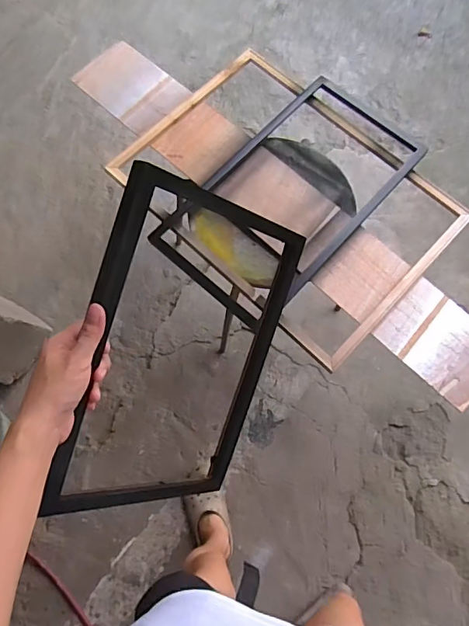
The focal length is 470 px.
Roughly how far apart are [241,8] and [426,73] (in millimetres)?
717

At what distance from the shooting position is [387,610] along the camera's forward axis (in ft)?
3.98

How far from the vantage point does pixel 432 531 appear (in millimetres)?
1277

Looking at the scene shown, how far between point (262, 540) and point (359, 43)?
1685 millimetres

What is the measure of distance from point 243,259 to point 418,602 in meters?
1.01

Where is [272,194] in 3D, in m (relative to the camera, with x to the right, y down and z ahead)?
(0.085, -0.263, 1.036)

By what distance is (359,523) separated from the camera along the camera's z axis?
1.27 meters

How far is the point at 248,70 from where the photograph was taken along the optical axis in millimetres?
1610

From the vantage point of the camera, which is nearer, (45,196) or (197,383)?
(197,383)

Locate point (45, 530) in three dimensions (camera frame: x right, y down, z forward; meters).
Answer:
(-0.505, 0.579, 1.244)

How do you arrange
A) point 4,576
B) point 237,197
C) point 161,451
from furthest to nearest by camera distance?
1. point 161,451
2. point 237,197
3. point 4,576

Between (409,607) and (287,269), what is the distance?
107.8cm

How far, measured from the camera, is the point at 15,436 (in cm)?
40.8

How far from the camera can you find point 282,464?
51.49 inches

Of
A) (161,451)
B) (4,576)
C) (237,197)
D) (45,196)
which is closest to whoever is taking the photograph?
(4,576)

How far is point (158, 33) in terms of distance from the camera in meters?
1.70

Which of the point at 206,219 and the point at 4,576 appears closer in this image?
the point at 4,576

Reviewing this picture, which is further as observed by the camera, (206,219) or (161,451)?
(161,451)

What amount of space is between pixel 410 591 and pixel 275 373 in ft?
2.19

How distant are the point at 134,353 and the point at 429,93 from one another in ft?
4.44

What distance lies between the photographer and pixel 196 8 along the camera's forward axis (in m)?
1.72

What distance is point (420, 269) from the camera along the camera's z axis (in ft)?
3.21

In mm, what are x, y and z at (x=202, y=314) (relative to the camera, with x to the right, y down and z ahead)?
(-98, 4, 1424)
